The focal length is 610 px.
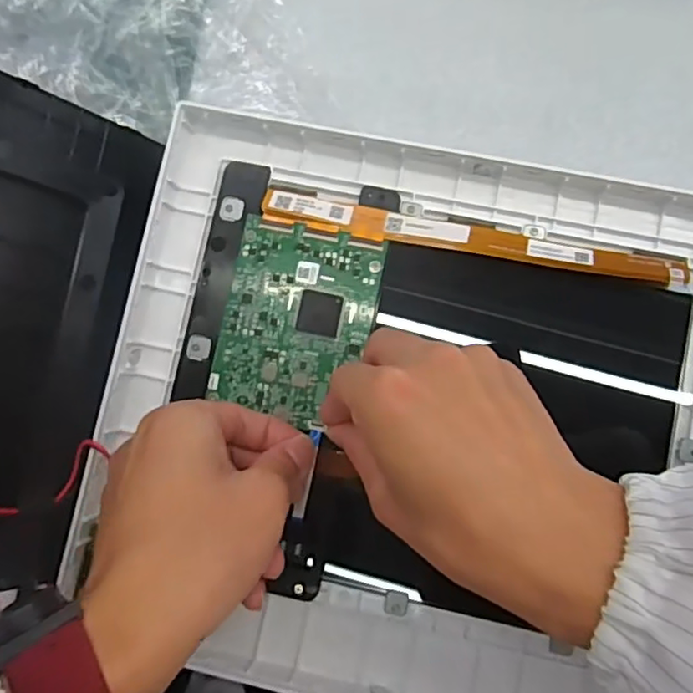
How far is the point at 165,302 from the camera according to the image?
0.310 m

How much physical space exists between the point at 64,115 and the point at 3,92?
2.6 centimetres

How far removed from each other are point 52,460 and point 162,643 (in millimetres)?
136

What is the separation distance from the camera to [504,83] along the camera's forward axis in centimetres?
29.6

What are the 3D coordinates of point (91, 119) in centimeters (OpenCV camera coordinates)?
(-11.8, -10.8, 28.8)

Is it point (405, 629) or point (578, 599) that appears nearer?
point (578, 599)

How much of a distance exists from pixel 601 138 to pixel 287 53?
165 millimetres

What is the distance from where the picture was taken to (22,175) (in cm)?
26.6

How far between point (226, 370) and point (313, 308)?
51 millimetres

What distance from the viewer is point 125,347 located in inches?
11.82

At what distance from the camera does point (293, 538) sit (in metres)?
0.294

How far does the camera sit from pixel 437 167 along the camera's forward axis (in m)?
0.292

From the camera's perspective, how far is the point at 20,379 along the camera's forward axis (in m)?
0.282

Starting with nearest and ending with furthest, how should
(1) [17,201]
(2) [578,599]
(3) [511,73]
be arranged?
1. (2) [578,599]
2. (1) [17,201]
3. (3) [511,73]

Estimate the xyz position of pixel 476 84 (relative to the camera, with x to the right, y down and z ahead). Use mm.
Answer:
(68, -135, 297)

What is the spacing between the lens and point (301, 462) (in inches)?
10.90

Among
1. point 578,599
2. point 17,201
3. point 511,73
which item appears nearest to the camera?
point 578,599

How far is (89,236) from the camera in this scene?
290 mm

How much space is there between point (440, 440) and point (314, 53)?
0.701 feet

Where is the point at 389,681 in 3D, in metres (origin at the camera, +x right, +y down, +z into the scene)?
(0.022, 0.152, 0.290)

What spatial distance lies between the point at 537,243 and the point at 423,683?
209 millimetres

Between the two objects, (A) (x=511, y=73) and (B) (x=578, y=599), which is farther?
(A) (x=511, y=73)
